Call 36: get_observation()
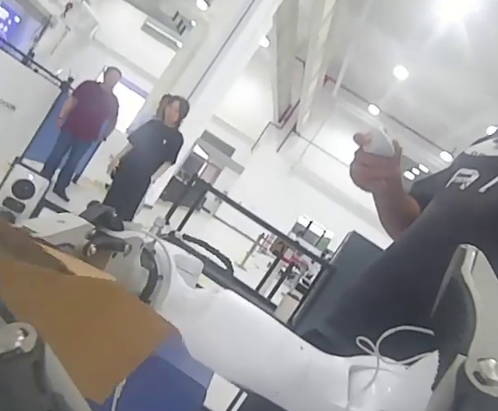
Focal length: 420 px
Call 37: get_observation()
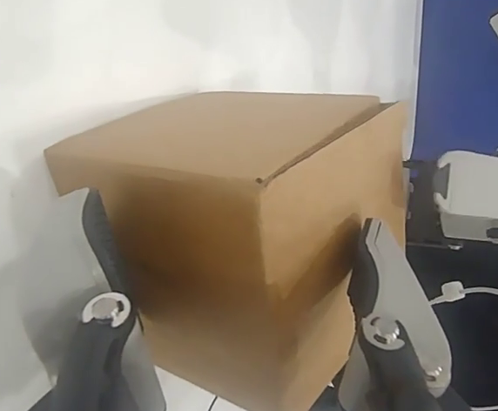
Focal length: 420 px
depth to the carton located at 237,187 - 0.09 metres
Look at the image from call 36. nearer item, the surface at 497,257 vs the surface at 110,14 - the surface at 497,257
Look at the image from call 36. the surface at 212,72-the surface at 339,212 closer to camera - the surface at 212,72
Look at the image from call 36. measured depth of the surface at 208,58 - 5.78 metres
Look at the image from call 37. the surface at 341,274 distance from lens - 0.13 metres
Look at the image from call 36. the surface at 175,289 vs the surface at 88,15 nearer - the surface at 175,289
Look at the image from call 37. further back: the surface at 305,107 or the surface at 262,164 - the surface at 305,107
